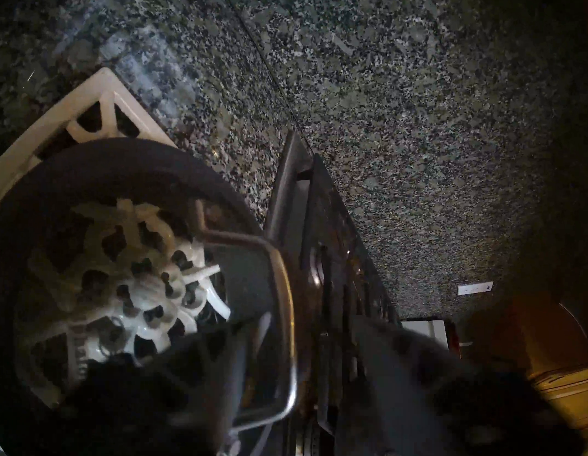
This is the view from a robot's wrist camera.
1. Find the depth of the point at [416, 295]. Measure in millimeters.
about 891 mm
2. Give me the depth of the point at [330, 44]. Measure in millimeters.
about 329 mm
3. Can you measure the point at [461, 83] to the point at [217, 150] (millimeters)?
about 348 mm
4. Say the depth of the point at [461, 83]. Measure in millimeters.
about 338 mm
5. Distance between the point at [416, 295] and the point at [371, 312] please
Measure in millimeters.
about 469 mm
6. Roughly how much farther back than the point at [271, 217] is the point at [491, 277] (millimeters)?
about 459 mm
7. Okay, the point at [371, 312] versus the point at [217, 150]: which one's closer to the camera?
the point at [217, 150]
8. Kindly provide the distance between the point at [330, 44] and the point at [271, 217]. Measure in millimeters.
about 240 mm
